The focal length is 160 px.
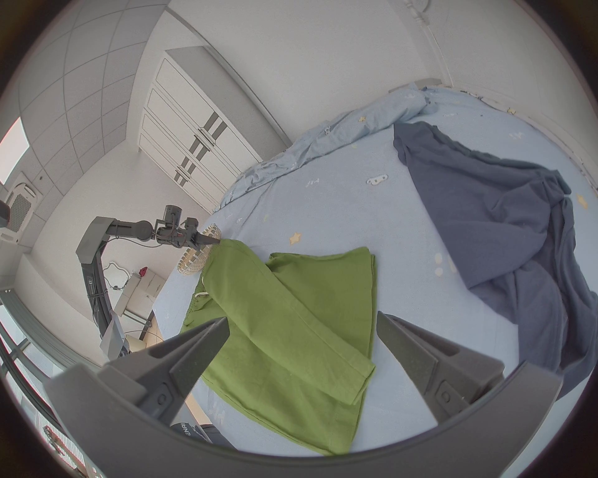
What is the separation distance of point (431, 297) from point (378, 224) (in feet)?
0.484

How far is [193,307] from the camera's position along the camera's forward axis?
396 mm

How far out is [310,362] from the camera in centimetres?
16.4

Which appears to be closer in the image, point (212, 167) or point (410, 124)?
point (410, 124)

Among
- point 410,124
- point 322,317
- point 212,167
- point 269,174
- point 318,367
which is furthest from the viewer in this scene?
point 212,167

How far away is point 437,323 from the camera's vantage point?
0.128 meters

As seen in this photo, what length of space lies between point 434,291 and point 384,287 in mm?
63

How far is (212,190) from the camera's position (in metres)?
1.938

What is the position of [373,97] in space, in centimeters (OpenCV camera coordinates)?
(65.7, -123.4, 103.9)

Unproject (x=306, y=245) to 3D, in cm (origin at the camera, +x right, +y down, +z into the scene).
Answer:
(1.8, 1.2, 33.9)

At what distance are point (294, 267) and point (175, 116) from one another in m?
1.985

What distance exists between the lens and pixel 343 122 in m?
0.610

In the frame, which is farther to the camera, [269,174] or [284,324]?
[269,174]

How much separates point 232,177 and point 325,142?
1.376 m

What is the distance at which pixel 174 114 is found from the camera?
1.113 meters

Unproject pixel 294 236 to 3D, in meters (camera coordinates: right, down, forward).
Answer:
(-0.009, -0.007, 0.386)

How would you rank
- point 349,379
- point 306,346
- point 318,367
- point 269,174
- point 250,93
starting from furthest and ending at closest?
1. point 250,93
2. point 269,174
3. point 306,346
4. point 318,367
5. point 349,379

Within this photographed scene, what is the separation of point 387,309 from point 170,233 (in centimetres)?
54.1

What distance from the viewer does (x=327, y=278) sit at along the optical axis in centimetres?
24.8

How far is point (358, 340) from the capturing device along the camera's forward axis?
0.166 metres

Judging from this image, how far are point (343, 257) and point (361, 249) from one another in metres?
0.032

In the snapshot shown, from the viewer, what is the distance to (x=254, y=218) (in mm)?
619
